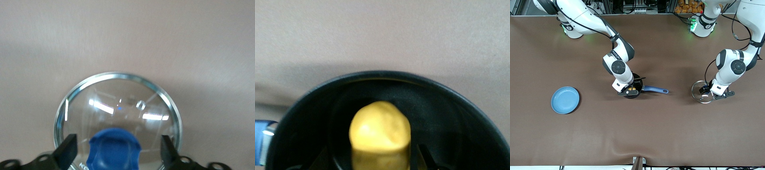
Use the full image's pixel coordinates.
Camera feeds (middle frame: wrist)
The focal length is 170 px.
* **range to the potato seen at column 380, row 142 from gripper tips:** 1.4 in
